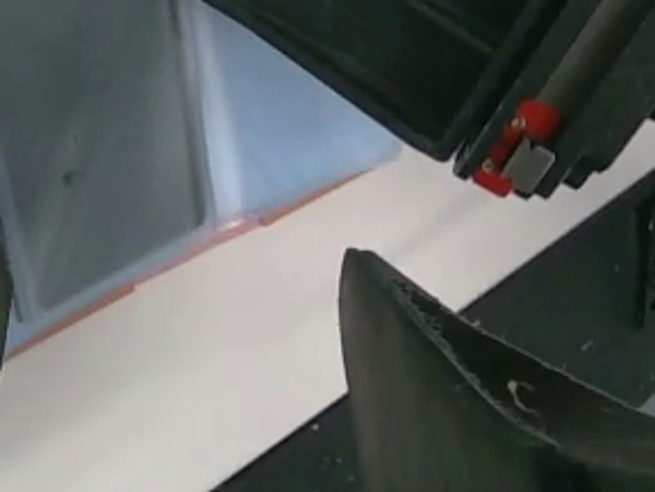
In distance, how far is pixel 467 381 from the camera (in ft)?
0.302

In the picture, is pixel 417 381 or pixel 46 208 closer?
pixel 417 381

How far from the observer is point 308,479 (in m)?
0.316

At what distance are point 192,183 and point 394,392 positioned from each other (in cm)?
13.7

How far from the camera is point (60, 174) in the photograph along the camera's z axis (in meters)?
0.201

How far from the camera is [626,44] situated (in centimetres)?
16.0

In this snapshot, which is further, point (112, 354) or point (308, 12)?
point (112, 354)

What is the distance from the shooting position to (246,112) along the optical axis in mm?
236

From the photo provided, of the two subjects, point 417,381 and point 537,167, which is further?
point 537,167

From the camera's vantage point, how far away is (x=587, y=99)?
16.5 centimetres

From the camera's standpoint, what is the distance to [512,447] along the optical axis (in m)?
0.073

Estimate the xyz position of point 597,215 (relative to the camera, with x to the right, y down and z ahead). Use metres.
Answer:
(0.112, -0.015, 0.406)

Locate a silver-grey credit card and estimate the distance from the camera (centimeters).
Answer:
(76, 94), 19.7 centimeters

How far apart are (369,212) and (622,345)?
21.9cm

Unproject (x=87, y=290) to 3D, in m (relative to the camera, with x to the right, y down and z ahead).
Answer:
(-0.060, 0.011, 0.220)

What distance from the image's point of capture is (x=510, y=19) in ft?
0.571

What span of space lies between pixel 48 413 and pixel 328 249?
10.1 centimetres

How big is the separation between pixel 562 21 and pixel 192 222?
112 mm
